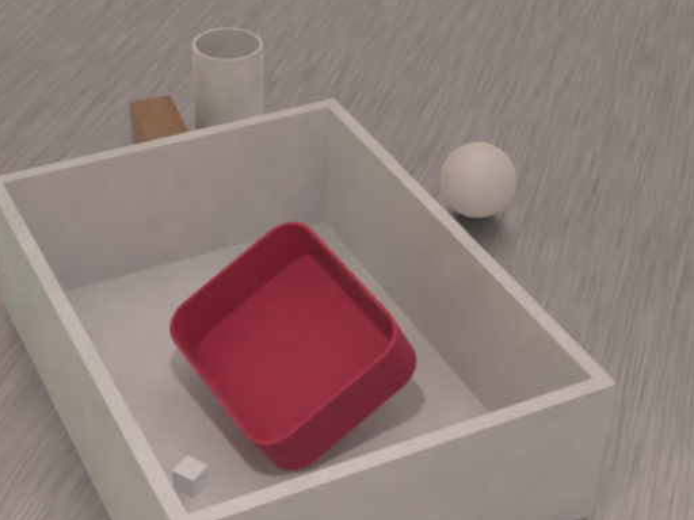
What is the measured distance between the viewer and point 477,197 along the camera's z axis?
120.6cm

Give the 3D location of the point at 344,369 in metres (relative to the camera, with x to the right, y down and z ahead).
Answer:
(-0.001, 0.079, 1.000)

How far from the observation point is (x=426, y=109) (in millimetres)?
1400

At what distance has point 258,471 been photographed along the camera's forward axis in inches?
38.46

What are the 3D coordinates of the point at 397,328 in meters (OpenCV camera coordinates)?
(0.035, 0.047, 0.954)

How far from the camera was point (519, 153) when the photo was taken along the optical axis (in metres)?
1.336

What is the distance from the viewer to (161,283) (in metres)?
1.149

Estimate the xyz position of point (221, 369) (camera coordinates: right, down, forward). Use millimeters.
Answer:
(-94, 82, 1035)

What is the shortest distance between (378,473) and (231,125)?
40.3 cm

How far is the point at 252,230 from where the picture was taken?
1.196 meters

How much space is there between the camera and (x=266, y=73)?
145.0 centimetres

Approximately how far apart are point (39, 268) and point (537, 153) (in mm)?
554

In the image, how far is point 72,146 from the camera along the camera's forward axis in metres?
1.323

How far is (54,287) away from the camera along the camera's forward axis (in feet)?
3.116

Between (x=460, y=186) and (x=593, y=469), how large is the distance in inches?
13.84

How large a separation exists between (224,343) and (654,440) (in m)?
0.325

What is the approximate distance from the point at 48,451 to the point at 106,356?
0.107m

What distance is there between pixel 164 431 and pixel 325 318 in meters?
0.144
